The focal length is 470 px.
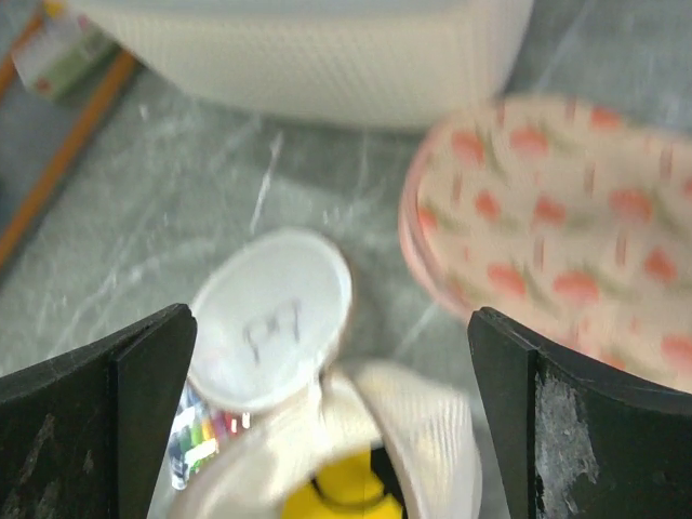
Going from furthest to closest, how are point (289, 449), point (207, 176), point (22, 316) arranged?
point (22, 316) → point (207, 176) → point (289, 449)

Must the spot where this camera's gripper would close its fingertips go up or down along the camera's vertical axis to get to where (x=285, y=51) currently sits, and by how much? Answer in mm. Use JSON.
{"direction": "up", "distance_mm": 158}

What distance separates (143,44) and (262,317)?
0.810 feet

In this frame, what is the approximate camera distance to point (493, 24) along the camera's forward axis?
283 mm

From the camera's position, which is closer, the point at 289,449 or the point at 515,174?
the point at 289,449

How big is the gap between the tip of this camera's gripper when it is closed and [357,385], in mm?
179

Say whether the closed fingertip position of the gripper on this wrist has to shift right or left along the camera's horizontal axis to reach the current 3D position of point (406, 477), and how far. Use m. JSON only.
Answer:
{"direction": "right", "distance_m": 0.038}

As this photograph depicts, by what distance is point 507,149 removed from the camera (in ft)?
1.15

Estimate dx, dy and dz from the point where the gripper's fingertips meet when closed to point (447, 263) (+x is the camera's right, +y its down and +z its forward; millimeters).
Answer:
(76, -15, 179)

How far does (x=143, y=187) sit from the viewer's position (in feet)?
1.62

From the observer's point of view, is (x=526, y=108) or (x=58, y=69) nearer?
(x=526, y=108)

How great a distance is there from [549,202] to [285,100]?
22.8cm

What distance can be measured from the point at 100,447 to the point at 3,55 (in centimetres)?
67.9

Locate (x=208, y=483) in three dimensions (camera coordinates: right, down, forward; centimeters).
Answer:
(-8.8, 14.2, 29.7)

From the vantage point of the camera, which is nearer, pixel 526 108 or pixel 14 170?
pixel 526 108

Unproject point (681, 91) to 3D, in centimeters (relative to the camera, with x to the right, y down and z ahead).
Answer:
(25.4, -12.7, 34.8)

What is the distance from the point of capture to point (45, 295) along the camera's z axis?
504mm

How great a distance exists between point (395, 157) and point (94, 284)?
0.33 metres

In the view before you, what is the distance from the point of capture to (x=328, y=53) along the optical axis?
30.4 centimetres

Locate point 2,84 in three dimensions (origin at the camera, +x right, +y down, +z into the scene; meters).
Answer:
(-0.425, -0.216, 0.576)

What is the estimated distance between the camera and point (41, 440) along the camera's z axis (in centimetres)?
7.6

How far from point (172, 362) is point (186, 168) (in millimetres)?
388

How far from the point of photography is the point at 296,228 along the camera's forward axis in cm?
42.5

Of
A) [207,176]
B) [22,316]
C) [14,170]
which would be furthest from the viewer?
[14,170]

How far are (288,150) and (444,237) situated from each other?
0.19 m

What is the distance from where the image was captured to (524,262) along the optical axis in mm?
333

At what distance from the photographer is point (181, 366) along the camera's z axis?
137mm
